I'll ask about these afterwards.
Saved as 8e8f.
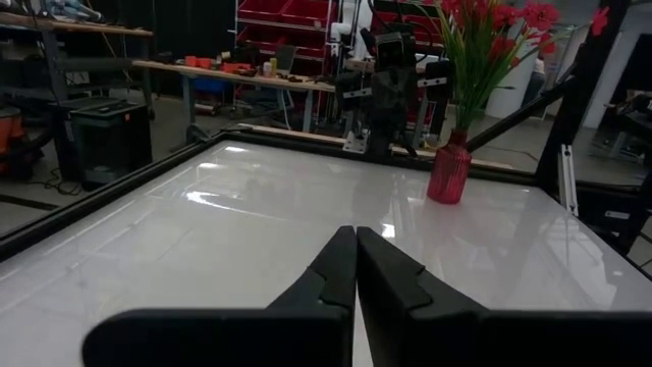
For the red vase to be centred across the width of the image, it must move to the left.
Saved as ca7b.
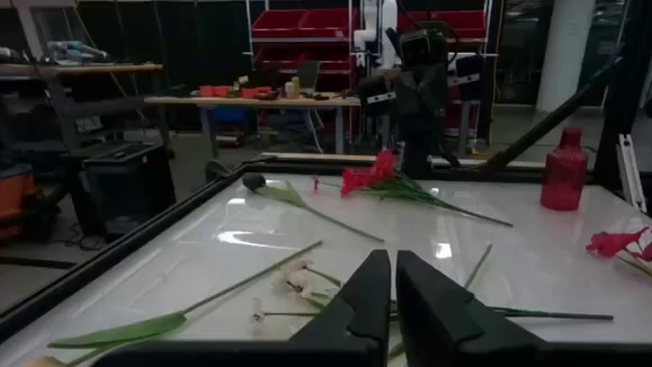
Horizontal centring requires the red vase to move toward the left.
